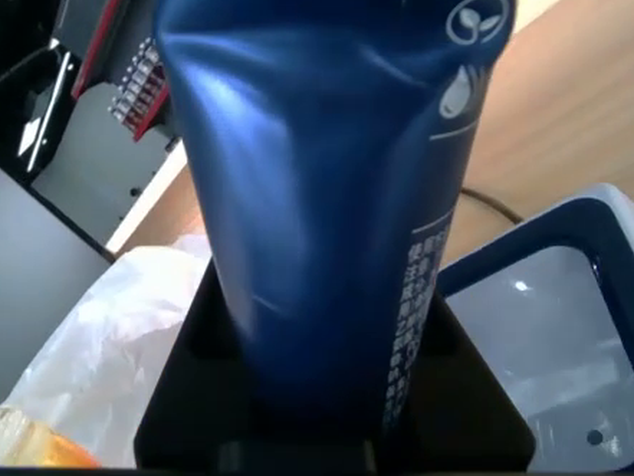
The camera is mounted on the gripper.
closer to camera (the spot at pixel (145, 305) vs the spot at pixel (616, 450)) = The spot at pixel (616, 450)
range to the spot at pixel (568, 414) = 0.13 m
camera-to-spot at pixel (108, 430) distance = 0.33 m
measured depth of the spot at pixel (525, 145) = 0.33 m
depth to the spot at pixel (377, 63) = 0.04 m
